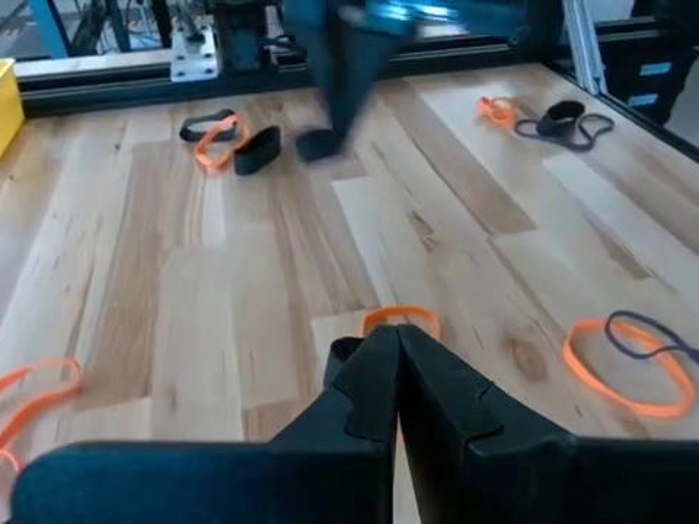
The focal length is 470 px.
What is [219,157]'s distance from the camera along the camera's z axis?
1.367 feet

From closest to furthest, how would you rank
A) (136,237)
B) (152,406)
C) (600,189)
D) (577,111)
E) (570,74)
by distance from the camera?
(152,406), (136,237), (600,189), (577,111), (570,74)

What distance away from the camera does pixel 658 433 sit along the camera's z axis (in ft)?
0.721

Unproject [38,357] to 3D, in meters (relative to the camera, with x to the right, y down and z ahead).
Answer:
(-0.172, 0.053, 0.261)

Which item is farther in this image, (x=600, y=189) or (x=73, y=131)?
(x=73, y=131)

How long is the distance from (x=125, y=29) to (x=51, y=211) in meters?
2.618

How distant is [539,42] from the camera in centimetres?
57.4

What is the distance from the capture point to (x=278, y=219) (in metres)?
0.353

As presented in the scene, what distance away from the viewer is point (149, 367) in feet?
0.835

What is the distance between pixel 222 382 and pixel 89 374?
0.237 feet

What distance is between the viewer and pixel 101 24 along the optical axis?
2.189 meters

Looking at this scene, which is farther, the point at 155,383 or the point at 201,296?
the point at 201,296

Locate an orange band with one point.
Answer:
[401,316]

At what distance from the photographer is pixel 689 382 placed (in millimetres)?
239

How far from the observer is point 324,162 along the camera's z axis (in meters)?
0.415

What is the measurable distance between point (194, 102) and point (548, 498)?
1.777 feet

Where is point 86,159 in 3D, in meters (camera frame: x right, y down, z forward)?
(-0.236, -0.092, 0.425)

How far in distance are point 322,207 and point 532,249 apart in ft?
0.510
